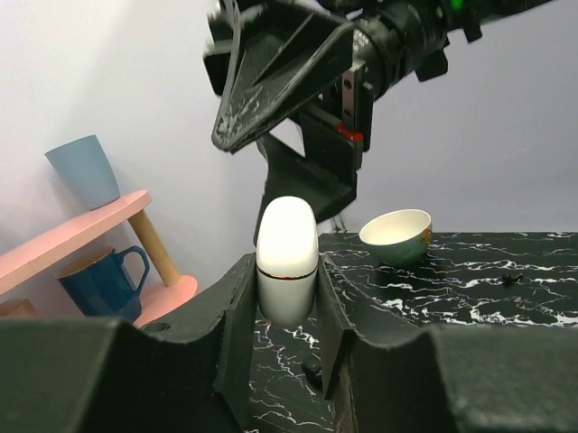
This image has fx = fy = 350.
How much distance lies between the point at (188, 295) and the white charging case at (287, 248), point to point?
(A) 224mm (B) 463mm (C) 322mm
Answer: B
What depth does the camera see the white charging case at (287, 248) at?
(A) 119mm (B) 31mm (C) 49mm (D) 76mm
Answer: A
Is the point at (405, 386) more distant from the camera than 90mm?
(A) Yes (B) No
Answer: B
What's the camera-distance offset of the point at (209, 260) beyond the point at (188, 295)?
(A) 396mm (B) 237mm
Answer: B
